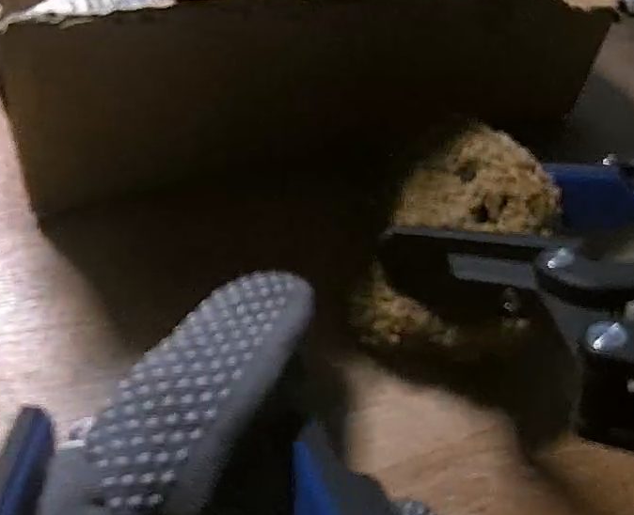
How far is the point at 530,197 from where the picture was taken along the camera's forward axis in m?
0.147

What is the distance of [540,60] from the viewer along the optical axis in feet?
0.709

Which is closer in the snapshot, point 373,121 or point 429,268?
point 429,268

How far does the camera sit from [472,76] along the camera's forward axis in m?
0.203

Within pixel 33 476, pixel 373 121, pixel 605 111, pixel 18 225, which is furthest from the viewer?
pixel 605 111

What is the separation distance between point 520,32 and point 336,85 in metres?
0.081

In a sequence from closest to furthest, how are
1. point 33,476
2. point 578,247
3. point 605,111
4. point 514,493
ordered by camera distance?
1. point 33,476
2. point 578,247
3. point 514,493
4. point 605,111

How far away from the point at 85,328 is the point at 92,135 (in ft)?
0.172

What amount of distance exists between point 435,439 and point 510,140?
8.4 cm

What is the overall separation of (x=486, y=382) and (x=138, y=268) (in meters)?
0.102

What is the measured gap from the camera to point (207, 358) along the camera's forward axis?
10.5 centimetres

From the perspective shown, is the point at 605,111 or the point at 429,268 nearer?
the point at 429,268

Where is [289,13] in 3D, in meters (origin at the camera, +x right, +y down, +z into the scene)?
(-0.005, -0.063, 0.142)

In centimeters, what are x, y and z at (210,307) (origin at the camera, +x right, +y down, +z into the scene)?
(-2.2, 1.0, 11.5)

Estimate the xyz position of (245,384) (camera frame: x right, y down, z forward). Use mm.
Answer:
(-13, 23, 103)

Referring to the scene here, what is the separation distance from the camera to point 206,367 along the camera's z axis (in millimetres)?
103

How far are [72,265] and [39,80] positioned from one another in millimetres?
54

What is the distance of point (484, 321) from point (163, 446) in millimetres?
86

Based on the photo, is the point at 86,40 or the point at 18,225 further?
the point at 18,225

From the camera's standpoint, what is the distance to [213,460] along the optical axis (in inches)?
3.68

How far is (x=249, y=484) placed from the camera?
0.104m

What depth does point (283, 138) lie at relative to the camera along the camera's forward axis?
183mm

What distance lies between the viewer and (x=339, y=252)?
174 millimetres
